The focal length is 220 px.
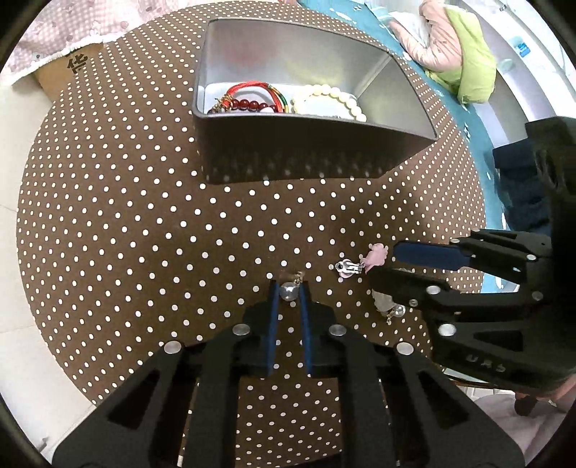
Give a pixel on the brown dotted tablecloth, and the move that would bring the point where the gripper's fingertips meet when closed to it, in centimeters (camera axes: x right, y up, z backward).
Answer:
(126, 216), offset (-9.7, 4.5, 2.4)

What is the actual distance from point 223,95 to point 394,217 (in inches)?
6.25

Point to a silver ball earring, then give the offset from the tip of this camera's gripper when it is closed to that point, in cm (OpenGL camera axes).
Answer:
(289, 292), offset (0.1, 0.1, 0.9)

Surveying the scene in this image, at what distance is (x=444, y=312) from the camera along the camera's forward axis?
2.88 inches

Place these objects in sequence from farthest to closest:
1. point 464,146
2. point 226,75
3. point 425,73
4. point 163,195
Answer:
point 425,73
point 464,146
point 226,75
point 163,195

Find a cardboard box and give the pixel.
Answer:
(61, 72)

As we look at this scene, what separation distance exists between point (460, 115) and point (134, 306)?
54.39 inches

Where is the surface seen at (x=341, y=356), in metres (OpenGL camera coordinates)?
(0.017, -0.040, -0.062)

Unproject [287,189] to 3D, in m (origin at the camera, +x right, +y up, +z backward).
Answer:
(-0.001, 0.027, -0.136)

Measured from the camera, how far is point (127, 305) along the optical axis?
9.7 cm

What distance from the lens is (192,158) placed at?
123 millimetres

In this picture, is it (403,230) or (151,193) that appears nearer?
(151,193)

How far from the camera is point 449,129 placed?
219 millimetres

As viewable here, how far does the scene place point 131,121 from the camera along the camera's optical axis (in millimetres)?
115

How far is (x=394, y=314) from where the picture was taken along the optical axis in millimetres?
135

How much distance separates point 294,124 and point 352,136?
0.104 feet

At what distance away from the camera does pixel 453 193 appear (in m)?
0.189

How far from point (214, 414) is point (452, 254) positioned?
5.20 inches

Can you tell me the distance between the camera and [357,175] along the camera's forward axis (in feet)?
0.489
